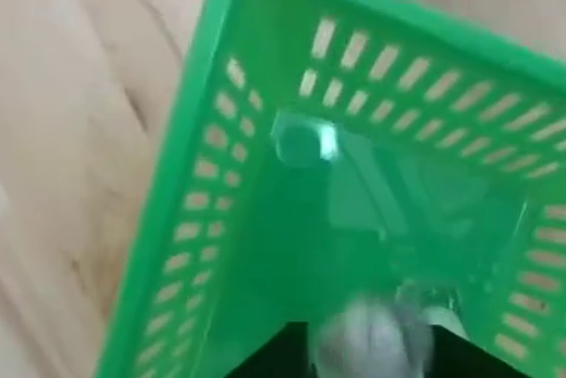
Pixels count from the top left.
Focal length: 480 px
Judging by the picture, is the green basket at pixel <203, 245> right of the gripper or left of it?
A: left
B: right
A
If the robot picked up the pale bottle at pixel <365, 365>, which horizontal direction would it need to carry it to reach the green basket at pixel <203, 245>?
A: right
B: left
B
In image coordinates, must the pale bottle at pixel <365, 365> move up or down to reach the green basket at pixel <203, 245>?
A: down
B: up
B
